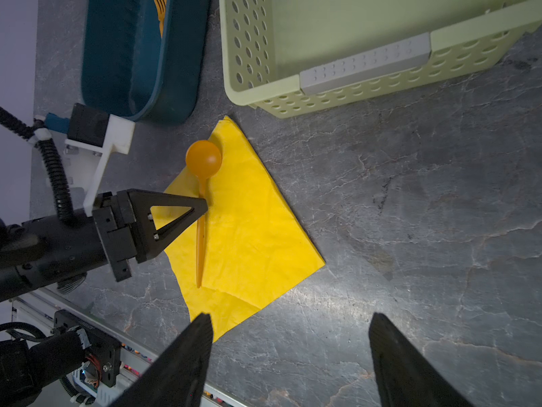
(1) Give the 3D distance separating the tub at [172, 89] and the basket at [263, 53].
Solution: 11.4 centimetres
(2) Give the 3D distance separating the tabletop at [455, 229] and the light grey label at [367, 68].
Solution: 14.5 centimetres
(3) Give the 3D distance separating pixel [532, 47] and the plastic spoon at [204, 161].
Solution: 31.9 centimetres
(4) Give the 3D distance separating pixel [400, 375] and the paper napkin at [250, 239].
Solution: 21.6 centimetres
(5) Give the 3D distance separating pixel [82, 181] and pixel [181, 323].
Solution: 21.6 centimetres
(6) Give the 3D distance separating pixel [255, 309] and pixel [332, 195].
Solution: 15.4 centimetres
